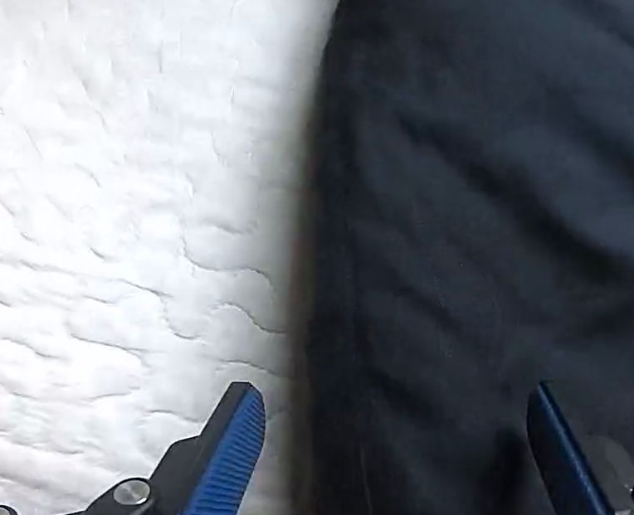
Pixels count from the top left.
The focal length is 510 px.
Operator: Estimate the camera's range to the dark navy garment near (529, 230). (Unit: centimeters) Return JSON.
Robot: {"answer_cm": 14}
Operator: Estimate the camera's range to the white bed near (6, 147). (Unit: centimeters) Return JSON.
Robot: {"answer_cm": 17}
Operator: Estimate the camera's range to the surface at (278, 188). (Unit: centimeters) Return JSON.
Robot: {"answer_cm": 19}
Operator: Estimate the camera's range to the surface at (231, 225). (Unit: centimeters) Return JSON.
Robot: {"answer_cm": 18}
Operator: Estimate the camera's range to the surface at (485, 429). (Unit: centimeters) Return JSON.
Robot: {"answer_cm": 11}
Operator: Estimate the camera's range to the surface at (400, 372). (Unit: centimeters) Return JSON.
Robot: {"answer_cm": 12}
